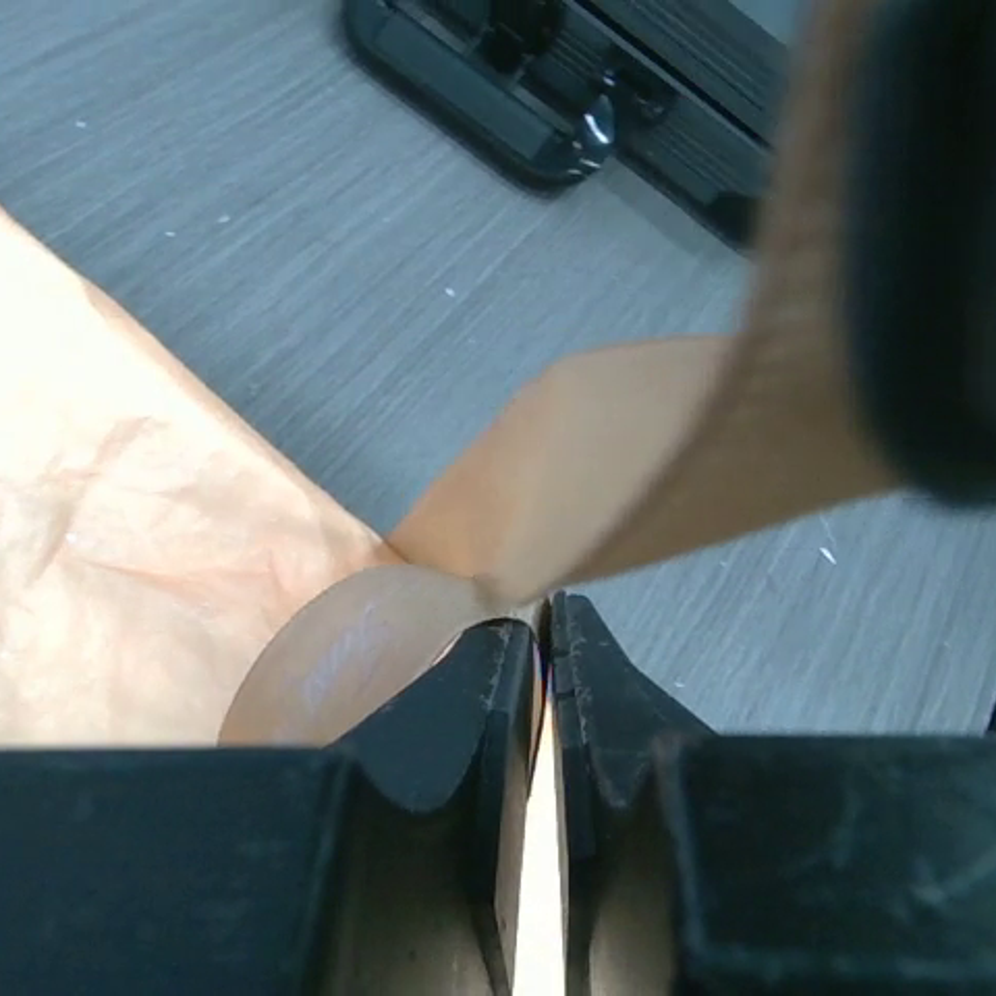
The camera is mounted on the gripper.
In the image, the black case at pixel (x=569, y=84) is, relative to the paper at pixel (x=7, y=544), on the right.
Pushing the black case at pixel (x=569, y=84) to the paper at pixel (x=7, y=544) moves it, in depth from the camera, closer
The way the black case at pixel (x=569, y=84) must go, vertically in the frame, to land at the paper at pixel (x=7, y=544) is down.
